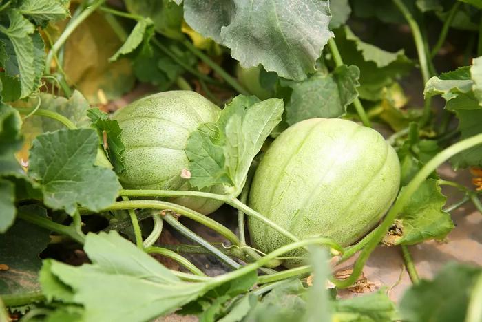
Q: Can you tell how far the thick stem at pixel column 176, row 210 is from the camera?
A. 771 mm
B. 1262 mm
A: A
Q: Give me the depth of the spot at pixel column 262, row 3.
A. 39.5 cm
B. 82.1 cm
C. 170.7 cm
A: B
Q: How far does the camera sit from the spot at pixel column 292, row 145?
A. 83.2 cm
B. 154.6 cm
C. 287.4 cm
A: A
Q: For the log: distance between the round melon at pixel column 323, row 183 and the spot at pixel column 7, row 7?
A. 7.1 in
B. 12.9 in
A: B
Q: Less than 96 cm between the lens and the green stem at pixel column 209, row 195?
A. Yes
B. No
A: A
